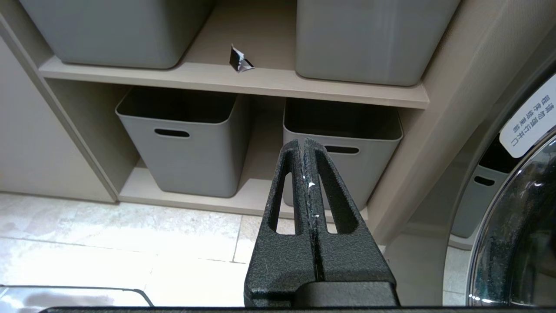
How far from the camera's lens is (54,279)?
0.686m

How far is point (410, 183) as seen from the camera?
1.929 ft

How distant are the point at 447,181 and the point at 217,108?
64.1 centimetres

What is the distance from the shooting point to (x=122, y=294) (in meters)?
0.463

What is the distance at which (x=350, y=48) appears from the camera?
1.524 feet

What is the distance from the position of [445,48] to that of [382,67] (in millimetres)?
100

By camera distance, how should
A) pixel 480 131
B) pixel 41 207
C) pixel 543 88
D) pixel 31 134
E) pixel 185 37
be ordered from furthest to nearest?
pixel 41 207 → pixel 31 134 → pixel 185 37 → pixel 480 131 → pixel 543 88

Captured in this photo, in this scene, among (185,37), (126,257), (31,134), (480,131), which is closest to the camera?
(480,131)

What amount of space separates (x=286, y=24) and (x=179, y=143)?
1.249ft

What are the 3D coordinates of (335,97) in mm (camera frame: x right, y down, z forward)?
(104, -107, 506)

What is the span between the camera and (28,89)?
0.529 meters

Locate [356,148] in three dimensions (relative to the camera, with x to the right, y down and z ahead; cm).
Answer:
(17.4, -1.9, 62.0)

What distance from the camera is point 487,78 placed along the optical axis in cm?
39.5

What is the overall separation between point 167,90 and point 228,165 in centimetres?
29.7

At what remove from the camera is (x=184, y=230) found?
790mm

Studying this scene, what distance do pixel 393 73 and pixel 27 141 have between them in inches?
31.55

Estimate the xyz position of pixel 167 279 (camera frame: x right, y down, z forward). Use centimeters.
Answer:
(-27.3, 30.5, 69.7)

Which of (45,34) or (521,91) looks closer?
(521,91)

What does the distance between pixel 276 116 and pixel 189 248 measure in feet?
1.826

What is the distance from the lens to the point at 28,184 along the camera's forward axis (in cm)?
78.2

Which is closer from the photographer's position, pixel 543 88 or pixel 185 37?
pixel 543 88

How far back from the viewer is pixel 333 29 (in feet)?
1.452

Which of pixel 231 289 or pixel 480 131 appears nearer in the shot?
pixel 480 131
